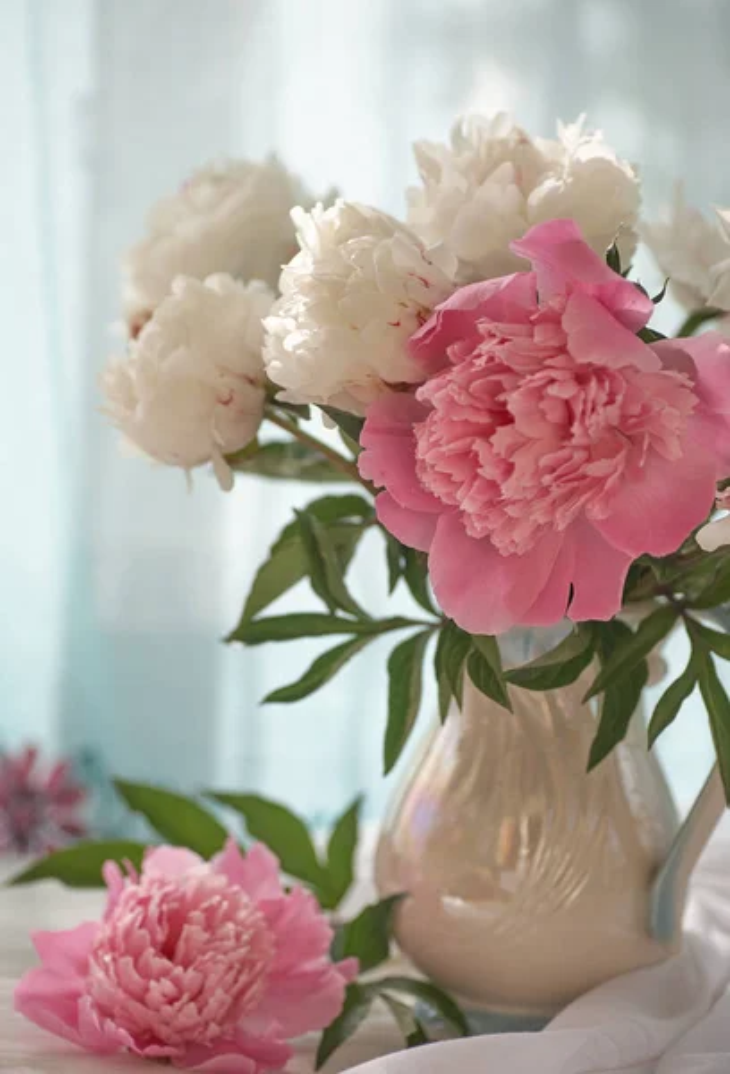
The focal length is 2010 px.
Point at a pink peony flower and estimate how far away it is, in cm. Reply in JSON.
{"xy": [190, 965], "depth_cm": 86.3}
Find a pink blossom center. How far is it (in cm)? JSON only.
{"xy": [541, 432], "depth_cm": 72.5}
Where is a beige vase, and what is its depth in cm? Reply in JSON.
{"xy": [537, 854], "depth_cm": 92.1}
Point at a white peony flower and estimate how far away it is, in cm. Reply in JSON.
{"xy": [517, 192], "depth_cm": 82.0}
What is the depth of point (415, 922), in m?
0.947
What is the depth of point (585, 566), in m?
0.756
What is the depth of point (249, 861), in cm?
93.8
